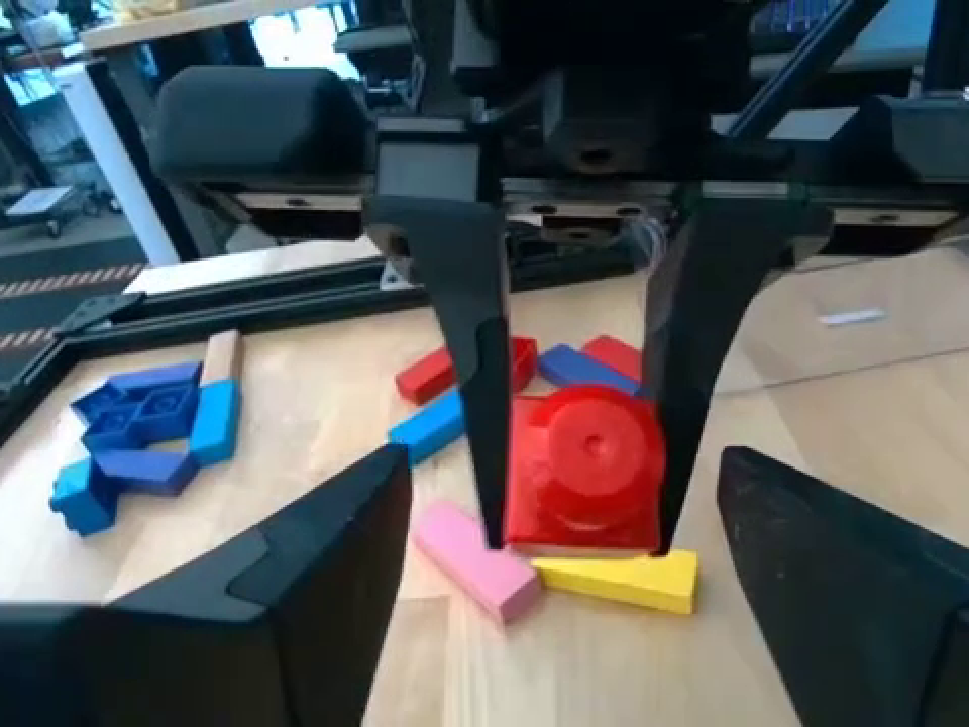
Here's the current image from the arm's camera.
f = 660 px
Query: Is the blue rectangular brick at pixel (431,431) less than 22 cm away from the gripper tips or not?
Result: No
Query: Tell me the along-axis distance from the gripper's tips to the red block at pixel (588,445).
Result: 0.7 cm or so.
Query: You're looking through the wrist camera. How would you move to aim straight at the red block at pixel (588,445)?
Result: 0.3 cm to the right and 0.4 cm up, then it's aligned.
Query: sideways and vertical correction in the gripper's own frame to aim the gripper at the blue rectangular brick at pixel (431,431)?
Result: To center the blue rectangular brick at pixel (431,431) on the tool axis, the gripper moves 5.8 cm to the left and 11.0 cm down.
